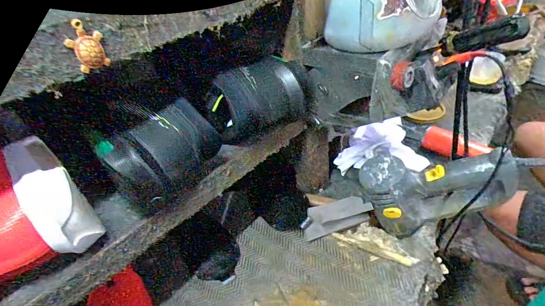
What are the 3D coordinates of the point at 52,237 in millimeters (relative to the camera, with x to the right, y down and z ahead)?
(-177, 68, 248)

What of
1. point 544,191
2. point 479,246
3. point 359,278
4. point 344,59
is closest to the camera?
point 344,59

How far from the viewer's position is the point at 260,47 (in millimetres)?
354

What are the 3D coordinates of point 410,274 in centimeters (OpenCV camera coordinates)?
(19.6, 17.3, 43.6)

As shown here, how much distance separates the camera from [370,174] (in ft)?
1.558

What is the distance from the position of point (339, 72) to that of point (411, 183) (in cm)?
20.1

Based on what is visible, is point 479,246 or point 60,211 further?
point 479,246

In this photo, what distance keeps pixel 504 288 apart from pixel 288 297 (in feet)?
3.021

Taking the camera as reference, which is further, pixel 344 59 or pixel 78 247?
pixel 344 59

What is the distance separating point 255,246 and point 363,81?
314 mm

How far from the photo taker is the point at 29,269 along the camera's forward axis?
0.335 m

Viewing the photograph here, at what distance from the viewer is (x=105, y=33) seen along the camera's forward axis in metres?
0.232

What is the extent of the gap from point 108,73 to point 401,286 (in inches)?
17.26

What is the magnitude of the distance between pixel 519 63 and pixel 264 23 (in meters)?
0.841

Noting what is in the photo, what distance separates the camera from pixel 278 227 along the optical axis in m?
0.540

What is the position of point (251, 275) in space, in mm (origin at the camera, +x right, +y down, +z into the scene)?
(-32, 188, 469)

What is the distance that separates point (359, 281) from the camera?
44.6 cm

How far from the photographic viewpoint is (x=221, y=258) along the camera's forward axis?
49.0cm

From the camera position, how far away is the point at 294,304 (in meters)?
0.425

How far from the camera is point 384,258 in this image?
464 mm

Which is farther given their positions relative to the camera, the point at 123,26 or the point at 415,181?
the point at 415,181

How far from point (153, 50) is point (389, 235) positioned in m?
0.459

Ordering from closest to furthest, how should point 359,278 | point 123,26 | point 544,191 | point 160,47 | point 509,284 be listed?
point 123,26
point 160,47
point 359,278
point 544,191
point 509,284
